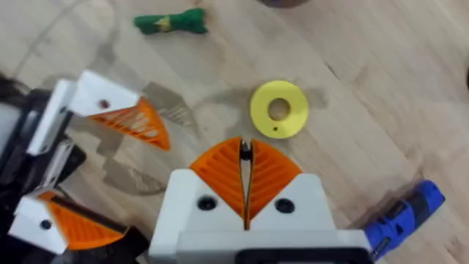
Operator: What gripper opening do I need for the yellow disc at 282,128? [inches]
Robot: Roughly 3.5 inches.
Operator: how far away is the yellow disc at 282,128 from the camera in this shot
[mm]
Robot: Depth: 412 millimeters.
